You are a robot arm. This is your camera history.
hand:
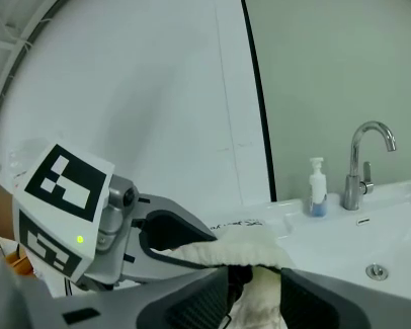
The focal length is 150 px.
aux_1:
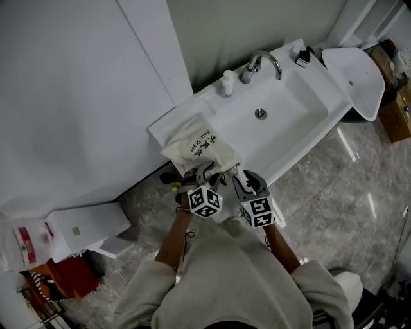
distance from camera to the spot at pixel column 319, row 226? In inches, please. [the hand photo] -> 12.0 inches
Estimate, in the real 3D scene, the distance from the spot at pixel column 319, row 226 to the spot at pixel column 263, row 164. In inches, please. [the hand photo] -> 9.7 inches
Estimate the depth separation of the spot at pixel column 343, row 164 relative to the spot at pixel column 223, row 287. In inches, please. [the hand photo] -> 15.6 inches
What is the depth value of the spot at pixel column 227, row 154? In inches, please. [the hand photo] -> 18.9 inches
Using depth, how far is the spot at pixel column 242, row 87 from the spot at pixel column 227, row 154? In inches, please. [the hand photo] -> 8.4 inches
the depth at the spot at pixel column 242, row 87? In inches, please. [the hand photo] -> 18.0 inches
